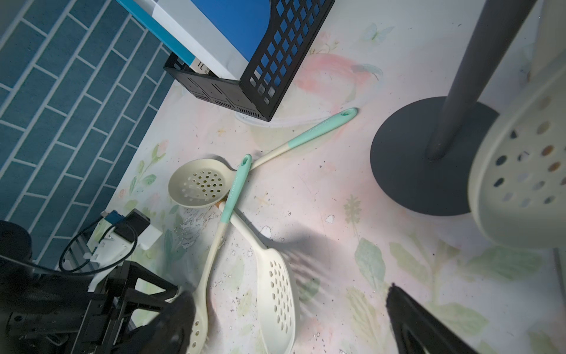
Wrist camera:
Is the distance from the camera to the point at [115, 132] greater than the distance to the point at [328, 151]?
Yes
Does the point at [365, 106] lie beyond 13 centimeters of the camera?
Yes
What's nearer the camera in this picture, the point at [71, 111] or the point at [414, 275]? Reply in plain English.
The point at [414, 275].
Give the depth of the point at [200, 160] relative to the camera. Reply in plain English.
Somewhere near 37.6 centimeters.
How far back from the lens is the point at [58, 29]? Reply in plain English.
I'd say 42.9 centimeters.
